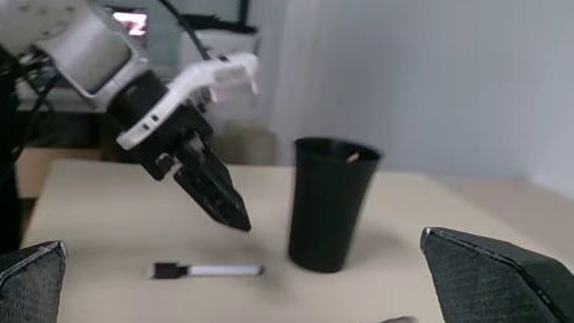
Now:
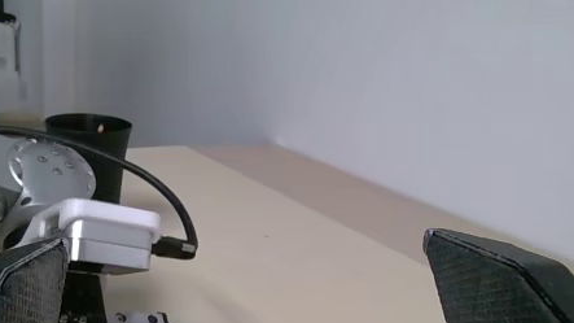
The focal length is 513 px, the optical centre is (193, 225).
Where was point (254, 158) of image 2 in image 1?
[504, 197]
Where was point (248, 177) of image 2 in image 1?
[494, 217]
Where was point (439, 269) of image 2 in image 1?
on the gripper
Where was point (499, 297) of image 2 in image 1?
on the gripper
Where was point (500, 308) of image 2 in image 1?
on the gripper
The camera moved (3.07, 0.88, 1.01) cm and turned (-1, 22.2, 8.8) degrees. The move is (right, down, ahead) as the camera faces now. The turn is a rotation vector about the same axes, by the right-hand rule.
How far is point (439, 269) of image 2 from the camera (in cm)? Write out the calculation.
Same point in image 1: it moves with the camera, so can't triangulate
Depth by eye ~ 9.4 cm
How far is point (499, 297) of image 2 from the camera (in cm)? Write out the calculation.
Same point in image 1: it moves with the camera, so can't triangulate
Depth by eye ~ 7.6 cm
